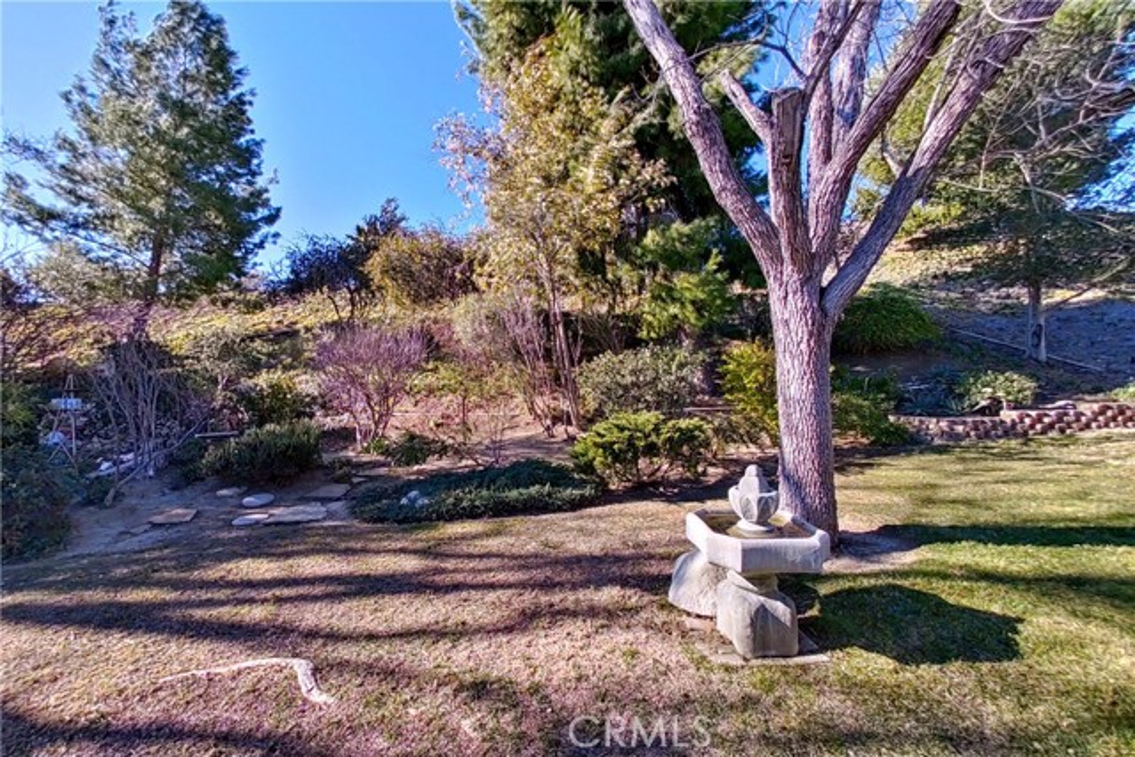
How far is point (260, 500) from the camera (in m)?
4.824
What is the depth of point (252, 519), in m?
4.297
